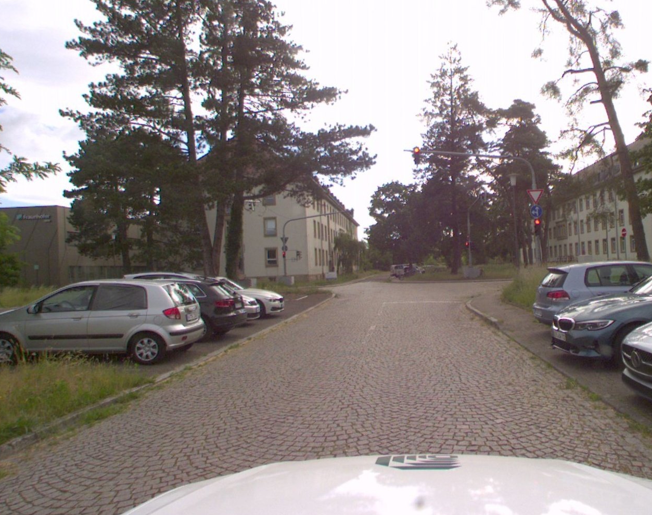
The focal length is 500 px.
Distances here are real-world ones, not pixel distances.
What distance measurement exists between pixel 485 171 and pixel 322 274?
92.1 ft

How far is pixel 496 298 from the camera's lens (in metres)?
19.6

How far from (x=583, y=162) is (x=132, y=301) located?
26.8 meters

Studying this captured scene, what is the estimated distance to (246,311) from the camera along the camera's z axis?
1288 cm

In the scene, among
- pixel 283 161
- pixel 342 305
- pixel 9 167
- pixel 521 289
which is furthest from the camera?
pixel 283 161

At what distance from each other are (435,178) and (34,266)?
135ft

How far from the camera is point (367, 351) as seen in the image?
30.3ft

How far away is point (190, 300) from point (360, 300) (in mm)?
14165

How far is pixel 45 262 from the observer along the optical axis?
6372 cm

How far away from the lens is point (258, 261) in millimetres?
59911

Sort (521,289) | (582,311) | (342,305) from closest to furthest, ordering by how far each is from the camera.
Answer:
(582,311) < (521,289) < (342,305)

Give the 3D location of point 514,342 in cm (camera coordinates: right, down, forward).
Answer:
(373, 166, 940)

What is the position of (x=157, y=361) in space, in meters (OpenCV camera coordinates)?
(-2.84, 1.80, 9.45)

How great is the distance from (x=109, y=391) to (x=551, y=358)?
6.46 metres

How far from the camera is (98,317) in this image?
9.62m

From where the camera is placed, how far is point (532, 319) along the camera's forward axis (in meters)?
11.6

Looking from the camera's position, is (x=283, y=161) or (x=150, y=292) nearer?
(x=150, y=292)

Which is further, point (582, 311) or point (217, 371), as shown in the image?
point (217, 371)

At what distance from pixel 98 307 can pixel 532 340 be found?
800 cm

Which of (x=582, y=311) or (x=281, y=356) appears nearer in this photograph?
(x=582, y=311)

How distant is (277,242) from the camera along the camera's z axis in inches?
2344

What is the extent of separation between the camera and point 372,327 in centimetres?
1304

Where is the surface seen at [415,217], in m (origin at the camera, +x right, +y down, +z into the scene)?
(9.76, -4.15, 52.52)
